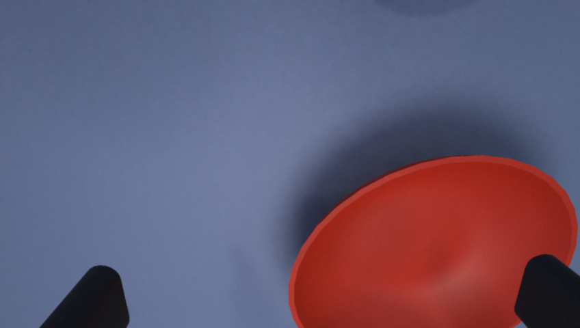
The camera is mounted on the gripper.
Question: In its own camera frame, must the tool tip rise or drop to point straight at point (x=51, y=300)? Use a full sentence.
Answer: To be aimed dead at point (x=51, y=300), I should move in my camera view down.

Question: Is the bowl at (x=431, y=247) still farther away than 4.4cm along the line the tool tip is pointing? (yes/no)
Answer: Yes.

Question: Would moving the gripper 7cm in its pointing direction leave it still before point (x=44, y=253)? (yes/no)
Answer: Yes.

Question: What is the remaining forward travel for the fingers to reach point (x=51, y=300)? Use a full sentence.
Answer: The approach depth from the fingertips to point (x=51, y=300) is about 9.9cm.

Question: In 3D, how far are the fingertips from point (x=48, y=96)? Use a full sentence.
Answer: Measured from the fingertips, point (x=48, y=96) is 14.7cm away.

Question: right of the claw: the bowl at (x=431, y=247)? (yes/no)
Answer: Yes.

Question: I need to line up with point (x=51, y=300). How far sideways? Use a full sentence.
Answer: With respect to the gripper tips, the lateral displacement of point (x=51, y=300) is 15.6cm to the left.

Question: Measure the sideways offset of point (x=44, y=253) from the jaws. Use a full sentence.
Answer: To be in line with point (x=44, y=253), the fingertips should slide 14.8cm to the left.

